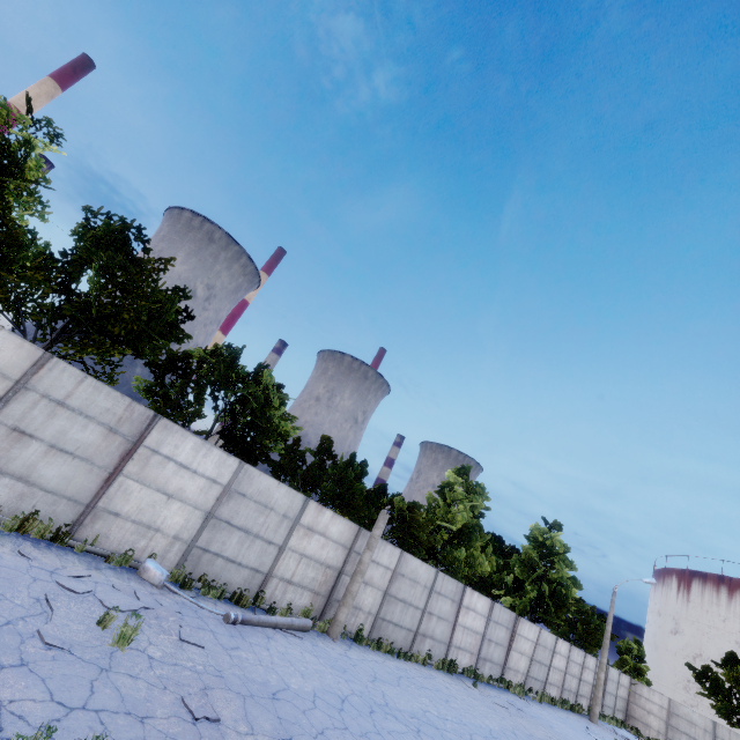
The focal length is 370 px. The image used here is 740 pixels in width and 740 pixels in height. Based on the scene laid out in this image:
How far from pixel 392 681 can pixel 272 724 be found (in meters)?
7.22

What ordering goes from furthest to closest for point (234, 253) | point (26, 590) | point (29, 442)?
point (234, 253) → point (29, 442) → point (26, 590)

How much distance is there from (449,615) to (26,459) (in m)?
18.9

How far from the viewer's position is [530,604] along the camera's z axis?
2977cm

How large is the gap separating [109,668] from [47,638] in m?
1.01

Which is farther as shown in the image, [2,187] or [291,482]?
[291,482]

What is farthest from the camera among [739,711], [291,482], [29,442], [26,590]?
[739,711]

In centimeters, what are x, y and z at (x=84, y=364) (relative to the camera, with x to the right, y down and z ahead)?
(-1126, -21, 1462)

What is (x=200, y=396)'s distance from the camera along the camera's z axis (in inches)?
660

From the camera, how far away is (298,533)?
539 inches

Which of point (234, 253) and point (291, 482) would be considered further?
point (234, 253)

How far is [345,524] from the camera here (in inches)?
590

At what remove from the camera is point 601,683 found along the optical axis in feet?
85.2

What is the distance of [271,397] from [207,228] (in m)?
71.7

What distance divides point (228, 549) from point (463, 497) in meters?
16.0

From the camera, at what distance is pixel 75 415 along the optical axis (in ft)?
32.0

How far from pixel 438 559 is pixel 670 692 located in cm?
9912

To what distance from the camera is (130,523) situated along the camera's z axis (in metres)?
10.4

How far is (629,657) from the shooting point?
36.6 metres

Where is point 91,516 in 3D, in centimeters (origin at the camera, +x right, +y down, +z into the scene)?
(-743, 391, 988)

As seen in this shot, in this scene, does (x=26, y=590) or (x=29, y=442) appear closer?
(x=26, y=590)

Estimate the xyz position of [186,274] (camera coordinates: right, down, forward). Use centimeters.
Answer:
(-3650, -1900, 7369)

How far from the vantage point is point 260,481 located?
42.1 ft
